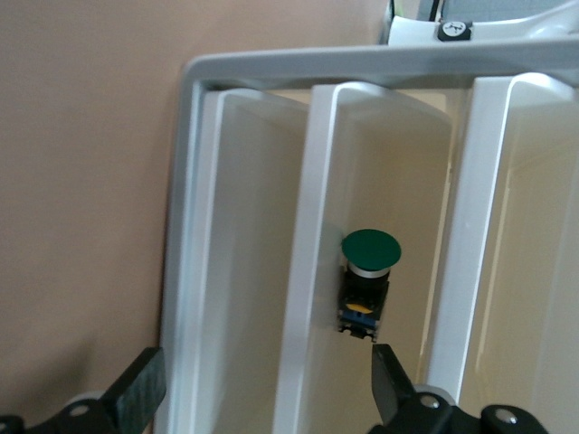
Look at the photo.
In this wrist-cam shot, is the green button at (371, 249) on the left or the right side of the fingers?
Answer:
Right
Quick check: fingertips to the green button at (371, 249), along the approach axis, how far (centimetres)?
Answer:
Around 6.7 centimeters
Point the gripper at the green button at (371, 249): going by the camera picture, up or down?
Answer:
Up
